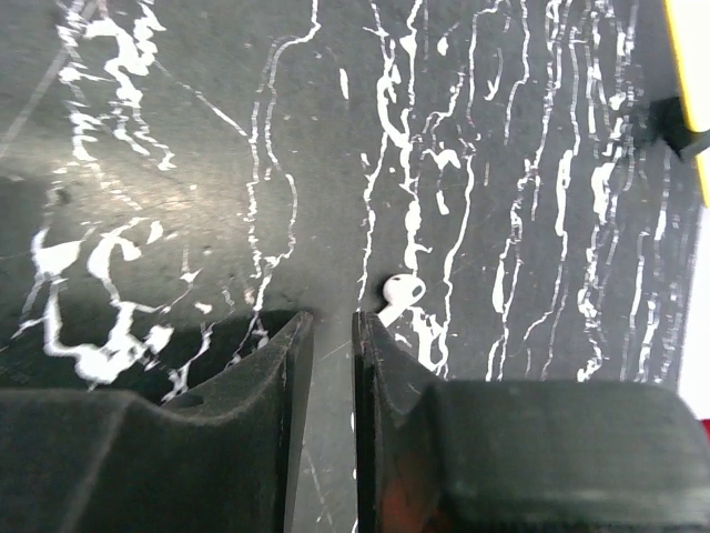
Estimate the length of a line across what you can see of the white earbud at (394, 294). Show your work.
Real size ≈ 1.3 cm
Edges: (384, 284), (407, 307)
Size in pixels = √((407 − 384)² + (307 − 284)²) = 33 px
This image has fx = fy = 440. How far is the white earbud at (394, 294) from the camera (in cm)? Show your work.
Distance from the camera = focal length × real size ÷ size in pixels = 440 × 1.3 ÷ 33 = 17.3 cm
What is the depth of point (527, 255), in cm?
24.7
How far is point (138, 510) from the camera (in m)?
0.035
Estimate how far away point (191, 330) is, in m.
0.133
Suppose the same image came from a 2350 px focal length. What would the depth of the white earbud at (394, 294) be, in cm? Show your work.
Distance from the camera = focal length × real size ÷ size in pixels = 2350 × 1.3 ÷ 33 = 92.6 cm
